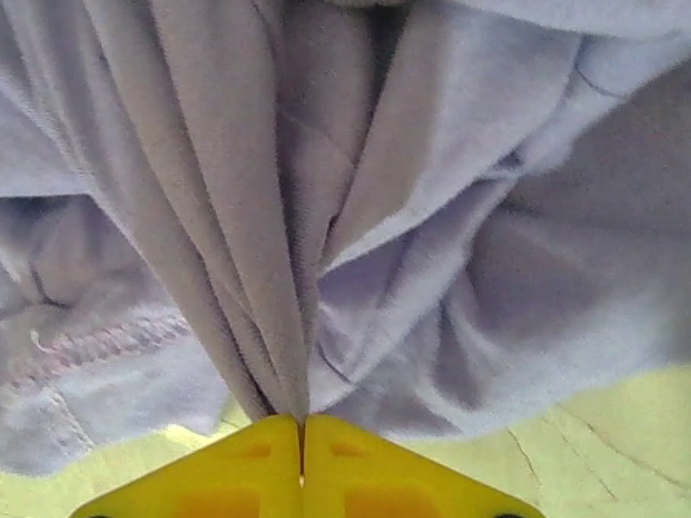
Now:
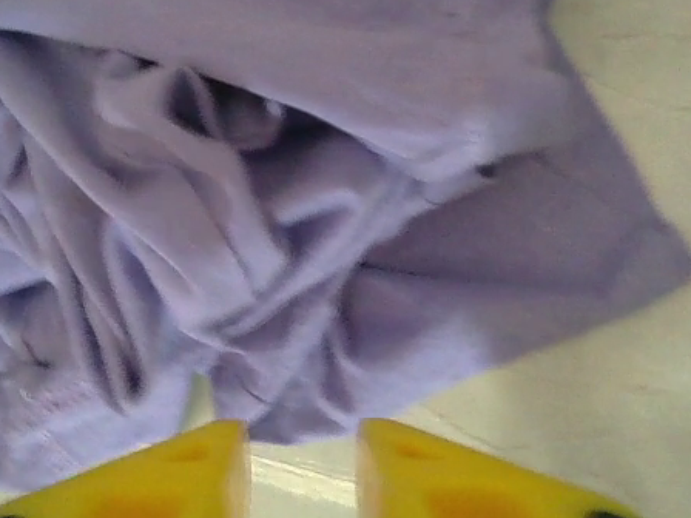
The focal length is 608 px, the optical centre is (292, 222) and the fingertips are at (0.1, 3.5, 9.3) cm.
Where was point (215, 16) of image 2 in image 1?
out of view
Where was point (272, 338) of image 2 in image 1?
[375, 291]
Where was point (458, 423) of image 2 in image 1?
[614, 438]
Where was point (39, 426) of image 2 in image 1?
[47, 384]
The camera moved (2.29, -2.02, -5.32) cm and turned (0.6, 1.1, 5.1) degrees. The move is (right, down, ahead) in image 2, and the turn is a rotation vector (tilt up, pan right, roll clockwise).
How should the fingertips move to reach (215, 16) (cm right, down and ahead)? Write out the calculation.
Match in image 1: out of view, so can't triangulate
Estimated depth ≈ 14.0 cm
Right of the camera = (x - centre x) · depth / focal length = (215 - 292) · 14.0 / 608 = -1.8 cm
Down from the camera = (y - centre y) · depth / focal length = (16 - 222) · 14.0 / 608 = -4.7 cm
Offset = (right, down, depth) - fingertips = (-1.8, -4.7, 14.0) - (0.1, 3.5, 9.3) = (-1.9, -8.2, 4.7) cm
Between the fingers? no
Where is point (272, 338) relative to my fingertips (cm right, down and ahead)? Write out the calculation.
Match in image 1: (375, 291)
Lens distortion: small
Without the rotation = (375, 291) rotated by (-0.6, -1.1, -5.1) degrees = (369, 290)
Disparity in x = 369 - 272 = 97 px
Pixels from centre = 369 - 292 = 77 px
Depth = (focal length · move right - pixels from centre · move ahead) / disparity = (608 · 2.29 - 77 · (-5.32)) / 97 = (1392.32 - (-409.64)) / 97 = 1801.96 / 97 = 18.6 cm
Right of the camera = (x - centre x) · depth / focal length = (272 - 292) · 18.6 / 608 = -0.6 cm
Down from the camera = (y - centre y) · depth / focal length = (338 - 222) · 18.6 / 608 = 3.5 cm
Offset = (right, down, depth) - fingertips = (-0.6, 3.5, 18.6) - (0.1, 3.5, 9.3) = (-0.7, 0.0, 9.3) cm
Between the fingers? no
